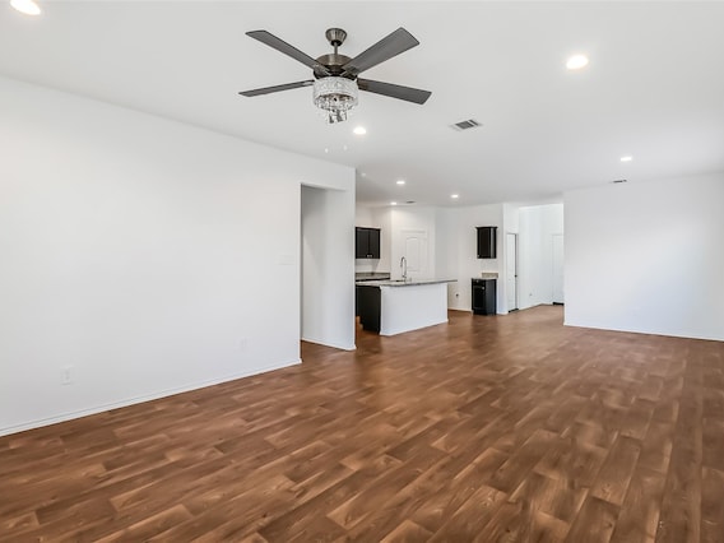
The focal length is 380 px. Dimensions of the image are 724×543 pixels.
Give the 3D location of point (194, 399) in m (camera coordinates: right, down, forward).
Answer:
(-1.64, 1.26, 3.76)

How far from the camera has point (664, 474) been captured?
2.31 m

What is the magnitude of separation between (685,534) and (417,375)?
279 centimetres

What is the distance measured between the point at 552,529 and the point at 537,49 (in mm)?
2803

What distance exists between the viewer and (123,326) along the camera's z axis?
11.7ft

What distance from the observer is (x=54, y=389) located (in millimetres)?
3246

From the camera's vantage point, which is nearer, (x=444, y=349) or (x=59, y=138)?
(x=59, y=138)

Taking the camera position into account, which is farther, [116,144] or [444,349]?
[444,349]

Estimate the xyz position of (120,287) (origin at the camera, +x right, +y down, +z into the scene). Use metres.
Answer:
(-2.22, 0.15, 3.56)

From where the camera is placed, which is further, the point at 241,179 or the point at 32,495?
the point at 241,179

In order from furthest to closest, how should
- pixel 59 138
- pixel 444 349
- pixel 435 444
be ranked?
pixel 444 349
pixel 59 138
pixel 435 444

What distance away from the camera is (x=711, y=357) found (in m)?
4.96

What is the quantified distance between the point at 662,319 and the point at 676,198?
2.10m

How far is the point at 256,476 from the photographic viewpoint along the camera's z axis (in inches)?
94.8

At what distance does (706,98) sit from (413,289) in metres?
5.05

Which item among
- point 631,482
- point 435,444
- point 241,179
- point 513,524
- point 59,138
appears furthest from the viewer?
point 241,179

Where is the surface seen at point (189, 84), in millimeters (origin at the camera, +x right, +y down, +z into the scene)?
(-1369, -1488, 3048)

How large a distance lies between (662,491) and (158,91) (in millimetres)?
4555

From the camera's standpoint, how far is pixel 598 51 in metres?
2.41

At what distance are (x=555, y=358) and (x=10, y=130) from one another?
617cm

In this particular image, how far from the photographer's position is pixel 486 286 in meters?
9.16

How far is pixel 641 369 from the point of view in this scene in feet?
14.9

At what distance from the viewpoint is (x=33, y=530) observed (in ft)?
6.43
